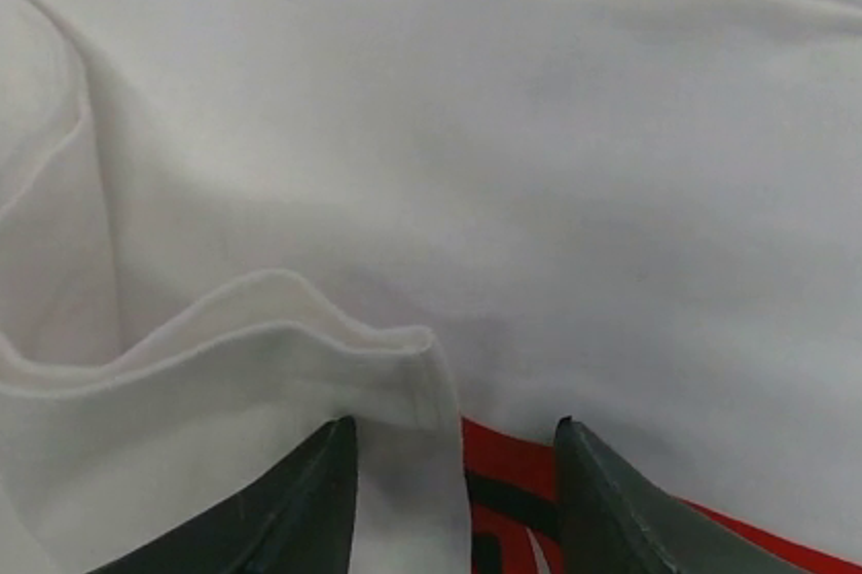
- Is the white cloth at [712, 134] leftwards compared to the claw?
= no
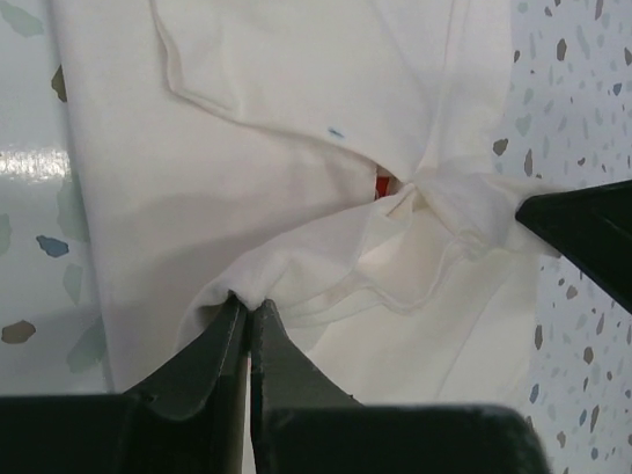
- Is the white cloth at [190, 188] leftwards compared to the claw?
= yes
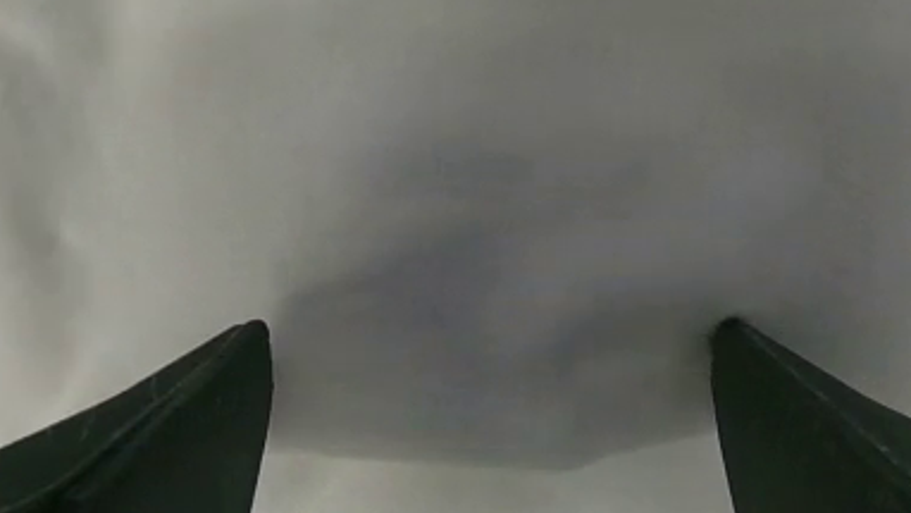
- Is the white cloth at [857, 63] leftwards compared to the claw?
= no
